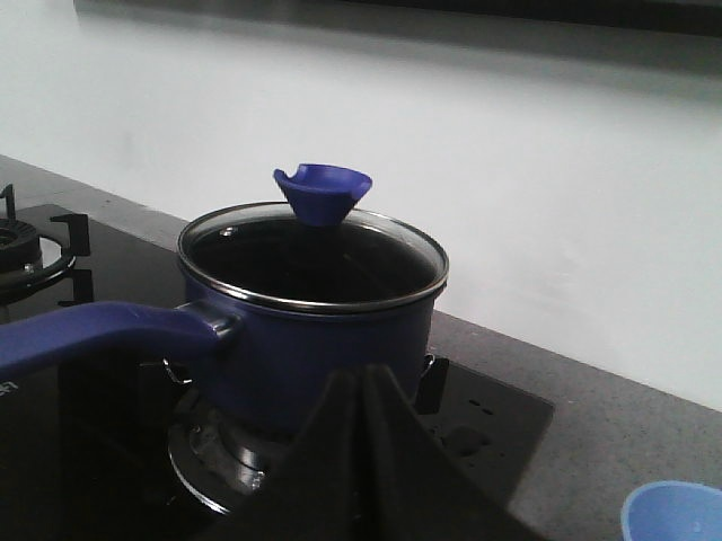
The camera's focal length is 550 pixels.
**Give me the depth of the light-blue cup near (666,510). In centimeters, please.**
I'd say 26.0 centimeters.

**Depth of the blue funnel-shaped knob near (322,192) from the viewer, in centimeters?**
31.6 centimeters.

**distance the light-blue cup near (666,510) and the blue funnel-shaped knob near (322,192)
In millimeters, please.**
Close to 232 millimeters.

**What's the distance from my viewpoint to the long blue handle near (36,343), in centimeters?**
I'd estimate 20.7 centimeters.

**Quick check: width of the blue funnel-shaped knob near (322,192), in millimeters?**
Something like 47 millimeters.

